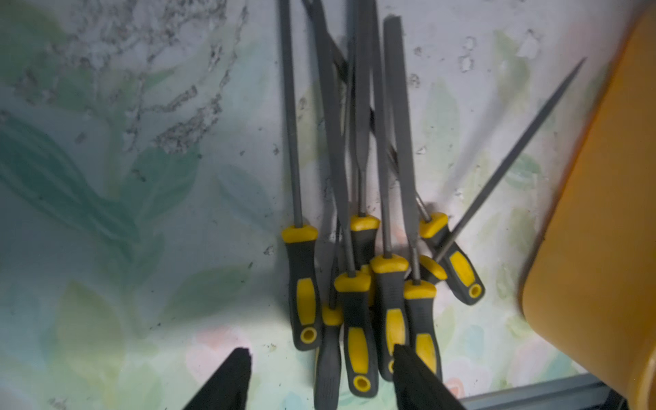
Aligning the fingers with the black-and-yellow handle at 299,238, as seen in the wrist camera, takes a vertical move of 3.1 centimeters up.
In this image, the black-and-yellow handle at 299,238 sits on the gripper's left.
